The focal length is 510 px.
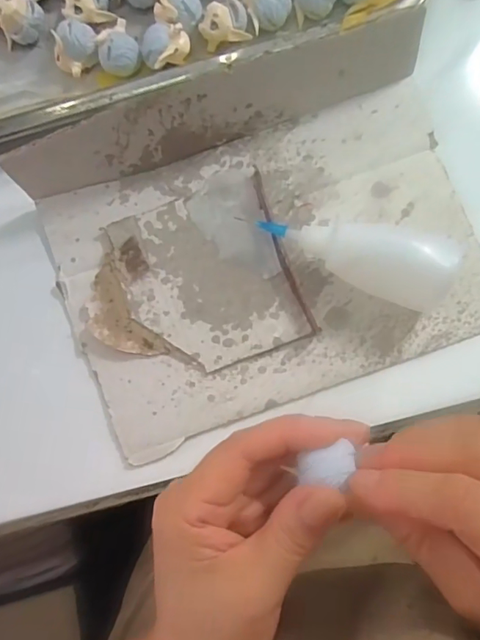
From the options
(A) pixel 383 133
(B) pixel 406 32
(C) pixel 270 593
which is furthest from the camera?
(A) pixel 383 133

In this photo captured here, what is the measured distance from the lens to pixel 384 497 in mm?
183

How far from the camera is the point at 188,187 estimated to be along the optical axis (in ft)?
0.999

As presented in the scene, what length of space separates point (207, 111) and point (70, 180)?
0.088 meters

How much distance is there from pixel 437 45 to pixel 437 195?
10.2 cm

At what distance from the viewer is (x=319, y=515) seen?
197 mm

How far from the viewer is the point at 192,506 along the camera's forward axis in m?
0.203

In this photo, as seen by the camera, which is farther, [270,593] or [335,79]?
[335,79]

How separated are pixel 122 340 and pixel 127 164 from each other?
0.101 meters

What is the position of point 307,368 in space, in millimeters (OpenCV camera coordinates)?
(39, 27, 293)

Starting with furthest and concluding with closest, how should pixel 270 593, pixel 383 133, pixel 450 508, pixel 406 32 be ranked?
pixel 383 133 → pixel 406 32 → pixel 270 593 → pixel 450 508

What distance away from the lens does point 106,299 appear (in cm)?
29.8

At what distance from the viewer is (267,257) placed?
0.295 meters

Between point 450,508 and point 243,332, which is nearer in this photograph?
point 450,508

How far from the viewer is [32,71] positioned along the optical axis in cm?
32.1

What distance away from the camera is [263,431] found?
0.209m

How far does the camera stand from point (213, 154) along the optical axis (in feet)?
0.999

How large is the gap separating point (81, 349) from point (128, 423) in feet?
0.169

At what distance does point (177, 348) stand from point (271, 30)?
0.197m

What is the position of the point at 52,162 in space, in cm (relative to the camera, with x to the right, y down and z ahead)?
(-10.1, -8.5, 27.7)

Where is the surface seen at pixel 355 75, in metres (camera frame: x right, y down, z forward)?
(0.065, -0.138, 0.290)

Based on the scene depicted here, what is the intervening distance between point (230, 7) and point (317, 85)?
0.070m
